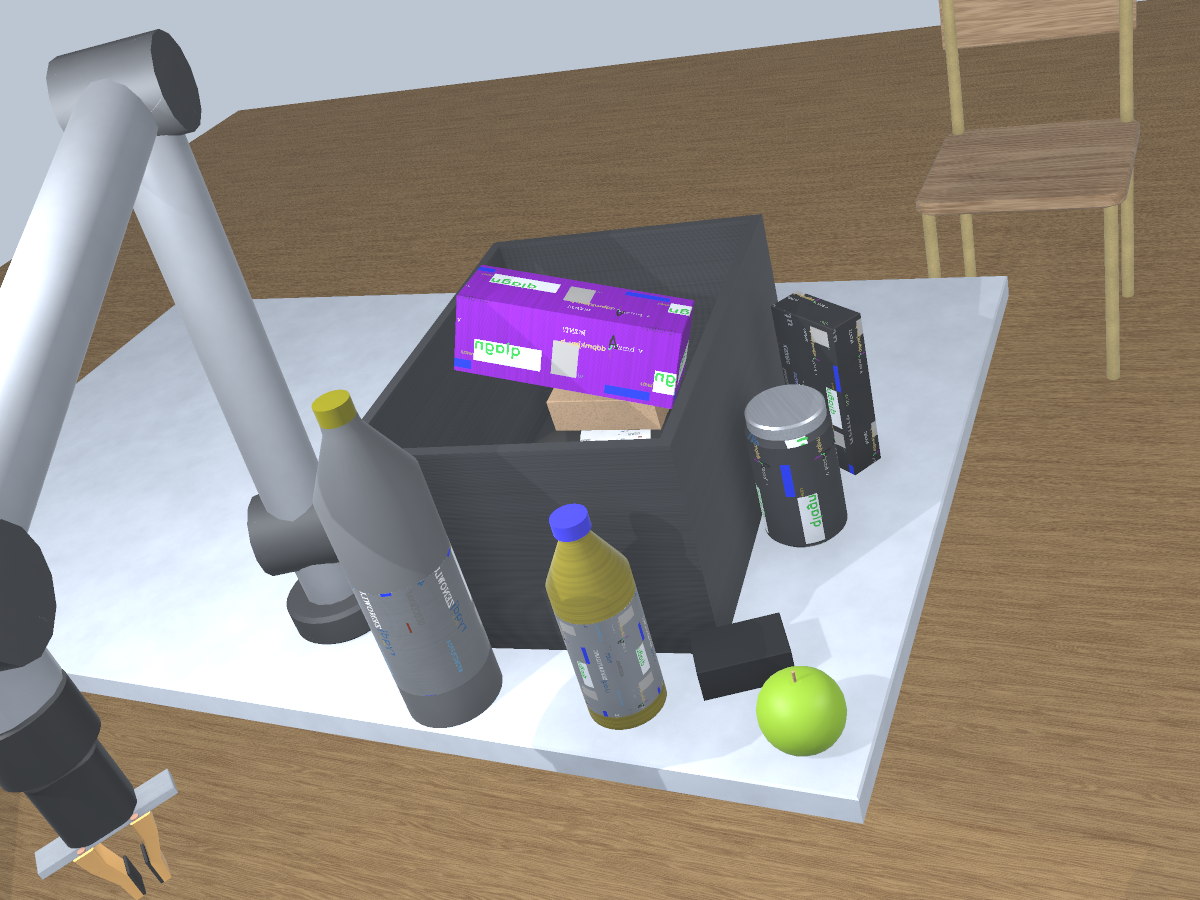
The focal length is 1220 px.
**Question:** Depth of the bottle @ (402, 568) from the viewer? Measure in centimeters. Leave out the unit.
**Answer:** 95.6

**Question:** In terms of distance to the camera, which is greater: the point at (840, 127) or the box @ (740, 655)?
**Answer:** point at (840, 127)

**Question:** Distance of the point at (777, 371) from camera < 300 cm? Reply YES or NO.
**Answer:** YES

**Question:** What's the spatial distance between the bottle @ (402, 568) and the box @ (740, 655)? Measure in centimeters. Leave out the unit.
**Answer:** 28.1

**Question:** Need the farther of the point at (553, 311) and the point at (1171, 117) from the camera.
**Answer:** point at (1171, 117)

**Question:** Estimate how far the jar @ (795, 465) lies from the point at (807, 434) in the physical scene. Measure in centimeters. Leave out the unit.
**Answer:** 3.0

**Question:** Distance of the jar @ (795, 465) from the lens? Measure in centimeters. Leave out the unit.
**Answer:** 107.2

